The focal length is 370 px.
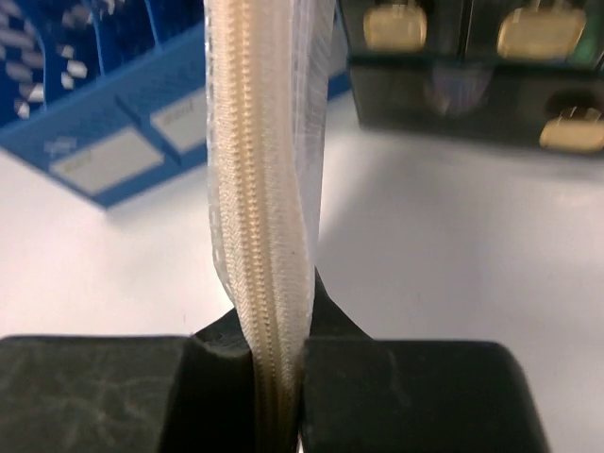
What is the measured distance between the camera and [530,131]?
0.28m

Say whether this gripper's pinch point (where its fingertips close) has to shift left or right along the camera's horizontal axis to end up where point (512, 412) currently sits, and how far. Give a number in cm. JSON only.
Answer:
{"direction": "right", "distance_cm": 2.2}

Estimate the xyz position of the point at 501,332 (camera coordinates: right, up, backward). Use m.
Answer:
(0.131, -0.074, -0.252)

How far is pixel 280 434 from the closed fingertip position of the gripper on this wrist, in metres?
0.08

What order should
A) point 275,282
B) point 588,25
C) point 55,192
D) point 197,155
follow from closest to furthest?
point 275,282
point 588,25
point 197,155
point 55,192

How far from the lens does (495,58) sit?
9.09 inches

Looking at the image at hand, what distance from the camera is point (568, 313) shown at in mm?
246

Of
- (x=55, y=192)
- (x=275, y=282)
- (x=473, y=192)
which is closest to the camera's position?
(x=275, y=282)

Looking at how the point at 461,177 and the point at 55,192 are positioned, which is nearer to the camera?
the point at 461,177

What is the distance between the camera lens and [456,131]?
308mm

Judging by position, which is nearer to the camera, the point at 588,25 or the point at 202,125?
the point at 588,25

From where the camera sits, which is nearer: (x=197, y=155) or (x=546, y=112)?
(x=546, y=112)

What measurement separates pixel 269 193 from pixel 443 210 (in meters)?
0.26

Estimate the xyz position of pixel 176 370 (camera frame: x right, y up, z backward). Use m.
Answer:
(-0.012, -0.013, -0.032)

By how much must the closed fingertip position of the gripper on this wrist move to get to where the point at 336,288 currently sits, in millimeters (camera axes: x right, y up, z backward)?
(26, -32, -146)

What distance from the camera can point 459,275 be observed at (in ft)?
0.90

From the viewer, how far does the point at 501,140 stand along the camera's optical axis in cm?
29.7

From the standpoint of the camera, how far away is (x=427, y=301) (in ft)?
0.90

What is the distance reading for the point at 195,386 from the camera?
0.118 ft

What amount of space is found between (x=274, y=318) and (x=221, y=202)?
0.079 ft

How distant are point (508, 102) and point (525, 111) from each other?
0.01m

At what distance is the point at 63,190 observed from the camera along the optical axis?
0.43 m

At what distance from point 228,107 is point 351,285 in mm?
246

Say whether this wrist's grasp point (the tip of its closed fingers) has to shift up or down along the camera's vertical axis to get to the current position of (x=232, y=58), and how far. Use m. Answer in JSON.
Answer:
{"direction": "up", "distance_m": 0.045}

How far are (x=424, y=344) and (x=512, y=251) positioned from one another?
27.5 cm

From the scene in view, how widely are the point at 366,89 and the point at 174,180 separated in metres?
0.22

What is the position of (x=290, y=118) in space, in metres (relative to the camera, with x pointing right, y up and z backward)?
(-0.003, 0.018, -0.064)
